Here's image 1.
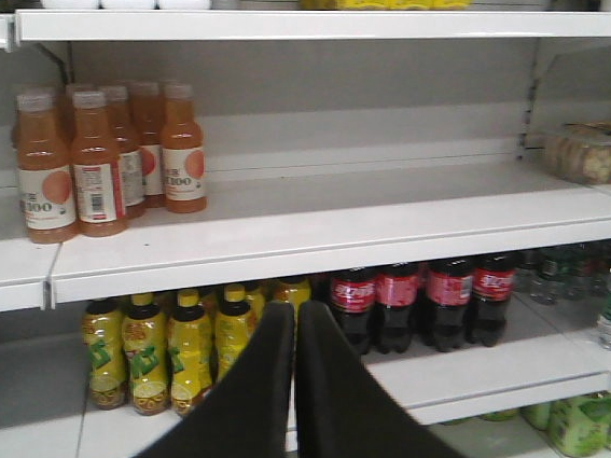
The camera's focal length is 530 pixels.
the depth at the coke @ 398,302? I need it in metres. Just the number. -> 0.957
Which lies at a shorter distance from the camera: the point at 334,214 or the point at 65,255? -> point at 65,255
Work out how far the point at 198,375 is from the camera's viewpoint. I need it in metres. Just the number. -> 0.814
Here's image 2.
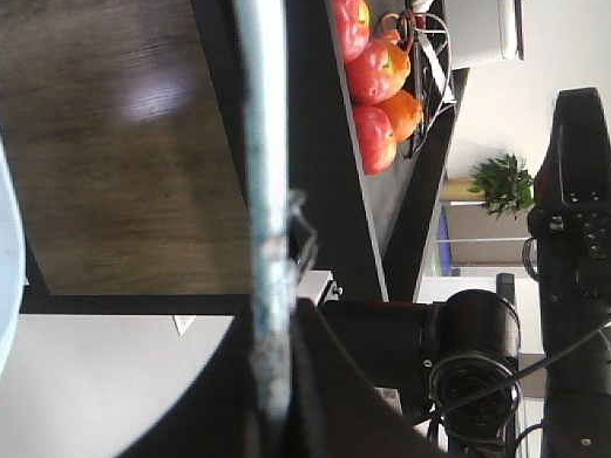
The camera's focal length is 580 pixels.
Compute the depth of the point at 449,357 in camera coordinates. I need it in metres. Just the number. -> 0.426
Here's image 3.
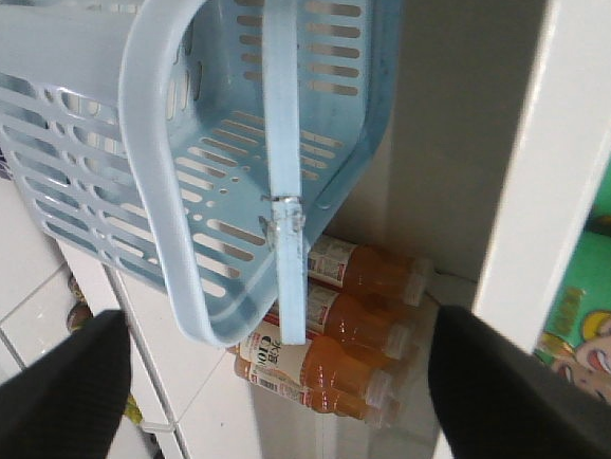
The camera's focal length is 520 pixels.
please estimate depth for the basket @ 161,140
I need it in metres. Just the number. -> 0.206
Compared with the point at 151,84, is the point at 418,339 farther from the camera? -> Yes.
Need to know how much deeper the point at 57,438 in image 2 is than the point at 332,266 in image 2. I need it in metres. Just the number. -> 0.556
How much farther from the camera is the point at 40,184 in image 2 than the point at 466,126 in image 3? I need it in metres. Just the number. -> 0.347
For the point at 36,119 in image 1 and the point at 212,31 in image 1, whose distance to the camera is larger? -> point at 36,119 in image 1
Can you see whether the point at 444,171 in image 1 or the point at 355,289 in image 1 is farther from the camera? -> point at 444,171 in image 1
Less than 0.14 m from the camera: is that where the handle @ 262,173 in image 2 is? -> Yes.
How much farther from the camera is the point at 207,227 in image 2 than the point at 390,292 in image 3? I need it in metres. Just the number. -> 0.187
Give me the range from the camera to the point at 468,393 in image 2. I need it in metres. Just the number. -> 0.421
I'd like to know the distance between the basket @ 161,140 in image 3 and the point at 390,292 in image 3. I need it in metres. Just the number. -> 0.517
